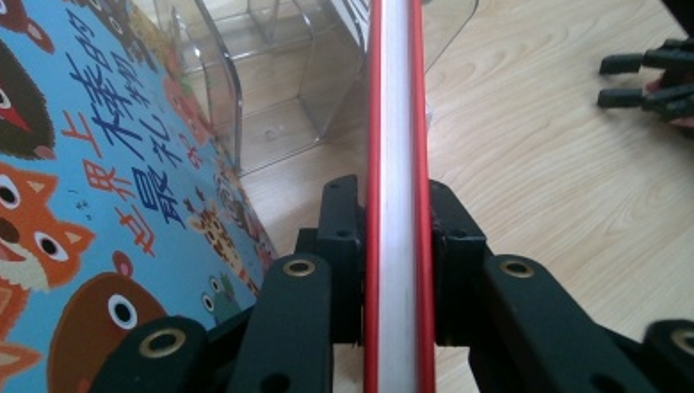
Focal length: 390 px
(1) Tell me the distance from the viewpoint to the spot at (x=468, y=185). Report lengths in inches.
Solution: 14.4 inches
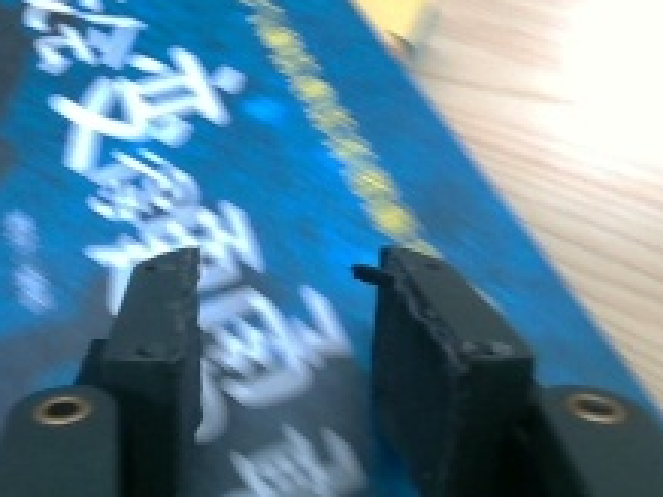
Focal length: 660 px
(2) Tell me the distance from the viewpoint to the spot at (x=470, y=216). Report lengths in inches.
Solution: 5.2 inches
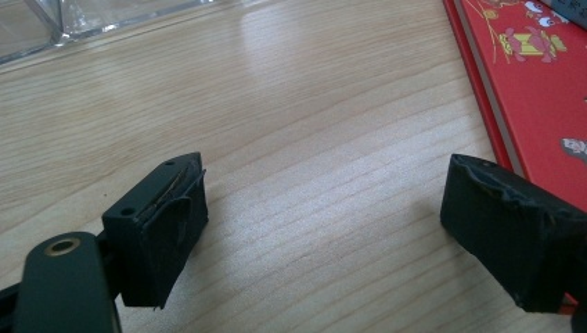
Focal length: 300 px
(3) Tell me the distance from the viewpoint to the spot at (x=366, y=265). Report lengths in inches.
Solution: 3.7 inches
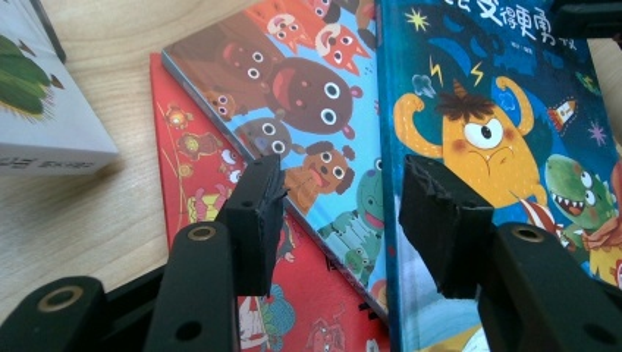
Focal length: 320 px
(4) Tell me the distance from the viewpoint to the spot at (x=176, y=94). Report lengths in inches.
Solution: 5.9 inches
